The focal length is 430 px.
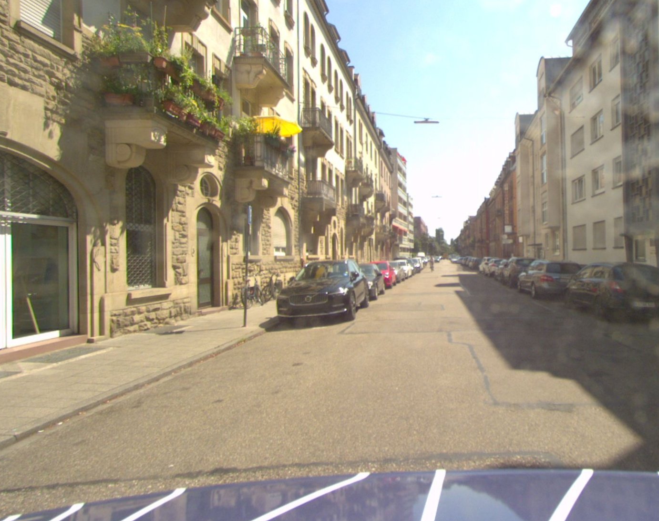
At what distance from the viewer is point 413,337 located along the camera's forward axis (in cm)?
919

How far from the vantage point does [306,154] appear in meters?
23.9

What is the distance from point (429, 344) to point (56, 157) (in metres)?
7.30

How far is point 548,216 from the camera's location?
26.6 metres

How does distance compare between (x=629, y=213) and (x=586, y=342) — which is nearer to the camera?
(x=586, y=342)

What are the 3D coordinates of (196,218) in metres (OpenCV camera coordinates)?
(-3.42, -1.17, 13.42)

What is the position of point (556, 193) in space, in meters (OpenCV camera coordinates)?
(15.09, -4.43, 26.09)

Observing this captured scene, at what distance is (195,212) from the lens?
13121mm

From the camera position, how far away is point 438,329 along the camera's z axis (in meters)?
9.76

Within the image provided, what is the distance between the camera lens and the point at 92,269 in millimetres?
9631

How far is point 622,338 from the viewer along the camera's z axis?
7.78 metres

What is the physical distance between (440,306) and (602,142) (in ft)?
42.8

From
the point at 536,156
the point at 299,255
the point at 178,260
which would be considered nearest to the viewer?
the point at 178,260

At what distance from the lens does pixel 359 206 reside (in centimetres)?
3292

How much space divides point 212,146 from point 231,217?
366cm

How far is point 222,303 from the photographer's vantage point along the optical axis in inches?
573

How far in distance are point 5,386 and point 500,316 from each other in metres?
9.82

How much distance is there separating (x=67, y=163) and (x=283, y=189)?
334 inches

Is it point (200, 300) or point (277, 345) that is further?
point (200, 300)

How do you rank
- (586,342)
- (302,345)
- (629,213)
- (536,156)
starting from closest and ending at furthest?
(586,342), (302,345), (629,213), (536,156)

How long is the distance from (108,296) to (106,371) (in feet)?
8.04

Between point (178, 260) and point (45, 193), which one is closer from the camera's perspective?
point (45, 193)

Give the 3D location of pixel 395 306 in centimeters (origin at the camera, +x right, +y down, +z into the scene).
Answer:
(239, 159, 1491)
